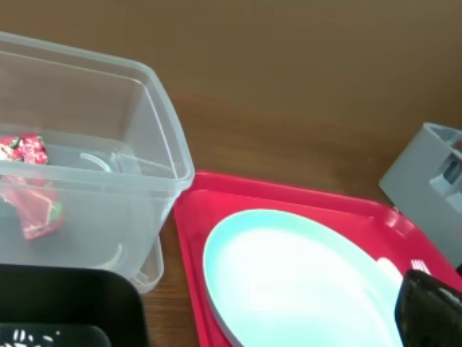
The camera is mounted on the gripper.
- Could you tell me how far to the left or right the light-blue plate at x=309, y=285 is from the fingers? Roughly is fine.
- right: 0.10 m
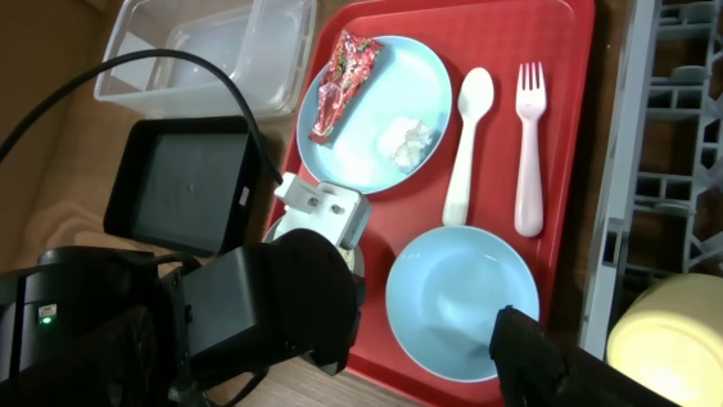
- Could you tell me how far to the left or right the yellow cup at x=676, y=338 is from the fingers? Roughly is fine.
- right: 0.17 m
